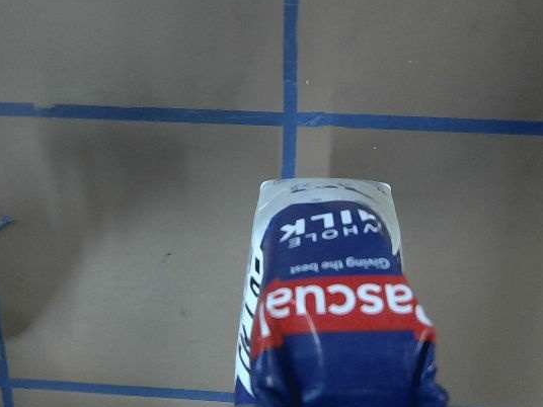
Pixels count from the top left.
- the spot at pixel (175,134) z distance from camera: 35.3 cm.
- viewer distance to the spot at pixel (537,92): 32.1 cm.
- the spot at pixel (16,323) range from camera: 40.7 cm.
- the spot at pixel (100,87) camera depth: 35.0 cm.
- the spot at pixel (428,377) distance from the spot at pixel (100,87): 30.7 cm.
